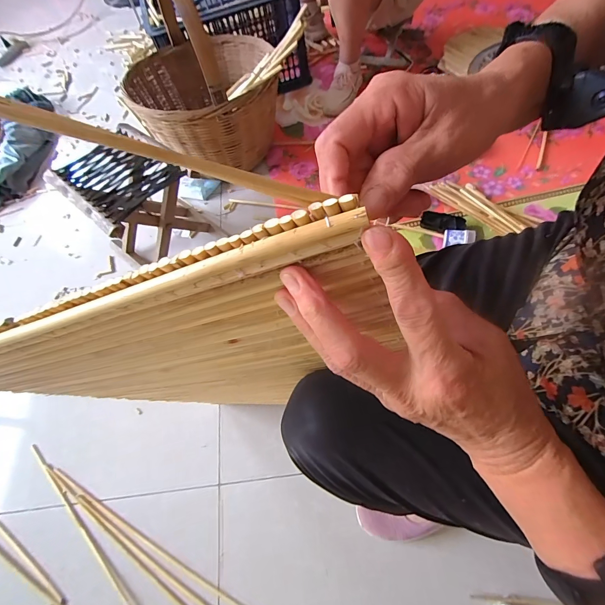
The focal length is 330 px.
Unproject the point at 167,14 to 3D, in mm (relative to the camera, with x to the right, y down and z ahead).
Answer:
(-362, -777, 895)

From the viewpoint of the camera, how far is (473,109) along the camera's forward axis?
17.9 centimetres

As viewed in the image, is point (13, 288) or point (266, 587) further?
point (13, 288)

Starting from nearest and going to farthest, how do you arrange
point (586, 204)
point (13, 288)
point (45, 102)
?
point (586, 204)
point (13, 288)
point (45, 102)

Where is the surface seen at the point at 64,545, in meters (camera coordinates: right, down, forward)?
(-0.445, 0.455, 0.618)

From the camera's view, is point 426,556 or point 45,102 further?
point 45,102

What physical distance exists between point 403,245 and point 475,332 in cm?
8.0

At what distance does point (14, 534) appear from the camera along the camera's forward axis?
0.64 meters

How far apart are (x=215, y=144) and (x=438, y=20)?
1.21 meters

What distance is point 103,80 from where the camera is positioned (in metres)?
1.34

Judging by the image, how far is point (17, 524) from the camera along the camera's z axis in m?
0.64

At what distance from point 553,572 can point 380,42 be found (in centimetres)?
165.3

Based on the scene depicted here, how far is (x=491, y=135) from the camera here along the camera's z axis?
0.19 metres

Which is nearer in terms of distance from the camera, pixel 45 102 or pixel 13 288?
pixel 13 288

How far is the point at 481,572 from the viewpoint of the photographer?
51.0cm

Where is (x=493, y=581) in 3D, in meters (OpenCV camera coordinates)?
(0.305, 0.443, 0.505)

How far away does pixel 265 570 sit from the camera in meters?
0.55

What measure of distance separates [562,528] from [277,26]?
1.39 meters

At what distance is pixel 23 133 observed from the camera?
3.575 ft

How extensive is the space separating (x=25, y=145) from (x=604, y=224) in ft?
4.70

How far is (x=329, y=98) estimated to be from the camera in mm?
1133

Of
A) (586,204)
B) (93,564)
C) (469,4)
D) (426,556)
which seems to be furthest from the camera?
(469,4)

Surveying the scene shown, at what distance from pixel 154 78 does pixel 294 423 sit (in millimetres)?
1098
